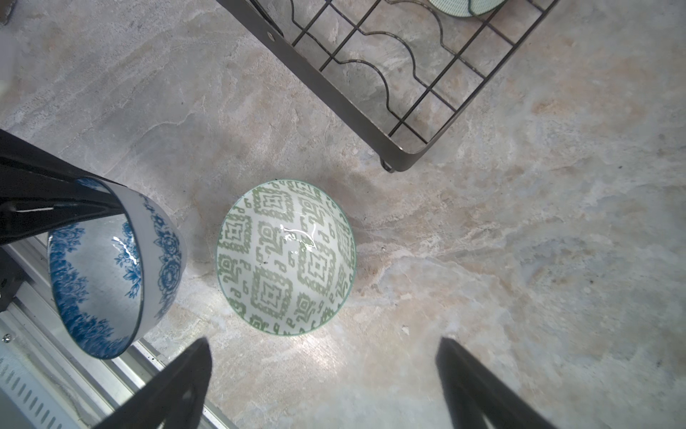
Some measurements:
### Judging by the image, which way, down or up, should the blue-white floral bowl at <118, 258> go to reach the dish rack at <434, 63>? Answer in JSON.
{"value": "up"}

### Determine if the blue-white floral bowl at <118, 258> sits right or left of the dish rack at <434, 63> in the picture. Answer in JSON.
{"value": "left"}

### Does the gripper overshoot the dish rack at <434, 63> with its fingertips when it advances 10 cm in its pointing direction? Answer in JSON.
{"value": false}

